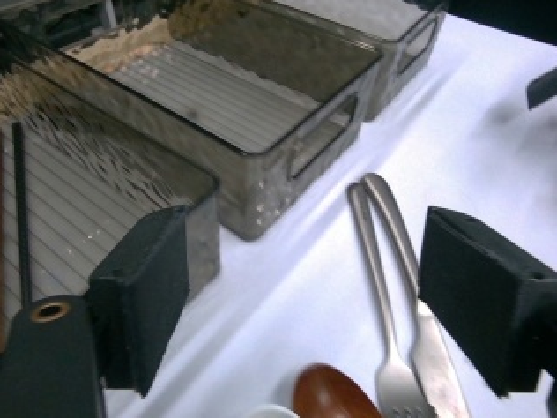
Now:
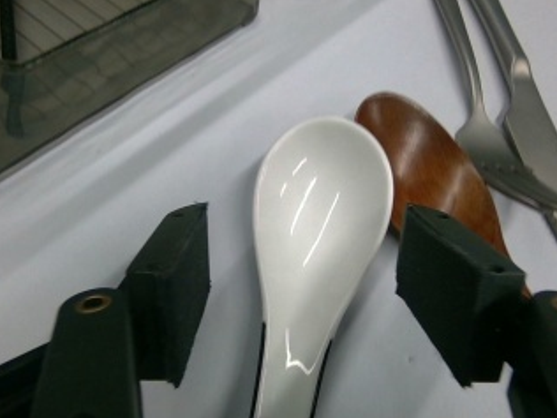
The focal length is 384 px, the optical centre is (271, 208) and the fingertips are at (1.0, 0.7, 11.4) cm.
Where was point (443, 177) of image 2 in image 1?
out of view
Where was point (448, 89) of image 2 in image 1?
[370, 326]
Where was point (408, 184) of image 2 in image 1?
out of view
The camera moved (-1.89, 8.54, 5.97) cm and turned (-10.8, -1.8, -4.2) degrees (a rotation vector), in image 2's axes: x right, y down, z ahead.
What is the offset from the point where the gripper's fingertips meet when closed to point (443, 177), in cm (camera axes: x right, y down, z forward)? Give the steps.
Match in image 1: out of view, so can't triangulate
Depth by eye ≈ 12.2 cm
Right of the camera = (x - centre x) × depth / focal length = (443 - 271) × 12.2 / 384 = 5.5 cm
Down from the camera = (y - centre y) × depth / focal length = (177 - 208) × 12.2 / 384 = -1.0 cm
Offset = (right, down, depth) - fingertips = (5.5, -1.0, 12.2) - (1.0, 0.7, 11.4) = (4.5, -1.7, 0.8) cm
Between the fingers? maybe
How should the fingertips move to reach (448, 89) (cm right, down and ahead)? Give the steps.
Match in image 1: (370, 326)
Lens distortion: small
Corrected for the turn = (370, 326) rotated by (10.8, 1.8, 4.2) degrees = (373, 258)
Parallax in y = 258 - 89 = 169 px
Pixels from centre = 258 - 208 = 50 px
Depth = (focal length × move down - pixels from centre × move ahead) / parallax = (384 × 8.54 - 50 × 5.97) / 169 = (3279.36 - 298.5) / 169 = 2980.86 / 169 = 17.6 cm
Right of the camera = (x - centre x) × depth / focal length = (448 - 271) × 17.6 / 384 = 8.1 cm
Down from the camera = (y - centre y) × depth / focal length = (89 - 208) × 17.6 / 384 = -5.5 cm
Offset = (right, down, depth) - fingertips = (8.1, -5.5, 17.6) - (1.0, 0.7, 11.4) = (7.1, -6.2, 6.2) cm
Between the fingers? no
